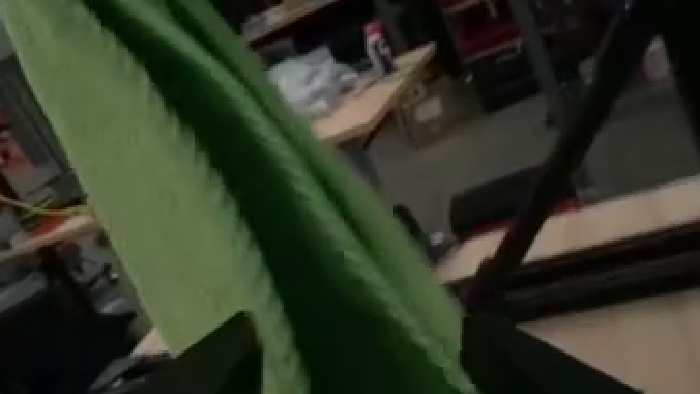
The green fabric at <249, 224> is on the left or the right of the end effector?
left

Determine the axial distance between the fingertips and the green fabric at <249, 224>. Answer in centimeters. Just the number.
0.9

